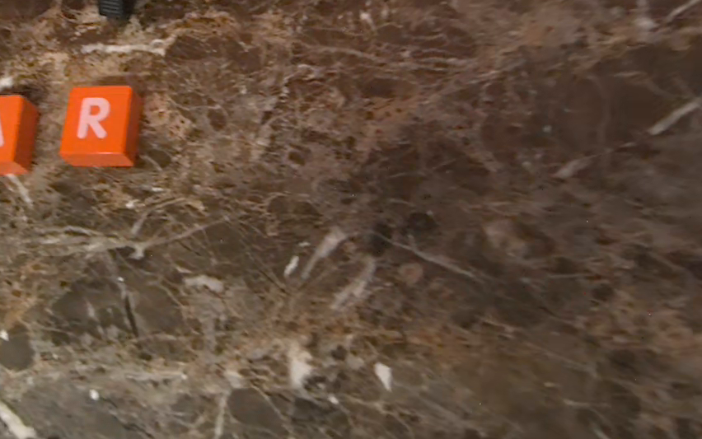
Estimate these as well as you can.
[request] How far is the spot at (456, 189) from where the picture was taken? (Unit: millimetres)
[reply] About 233 millimetres
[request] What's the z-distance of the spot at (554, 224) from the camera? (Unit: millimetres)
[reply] About 231 millimetres
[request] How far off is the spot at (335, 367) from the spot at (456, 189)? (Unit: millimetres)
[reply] About 81 millimetres
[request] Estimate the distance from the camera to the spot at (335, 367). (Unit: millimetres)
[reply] About 215 millimetres
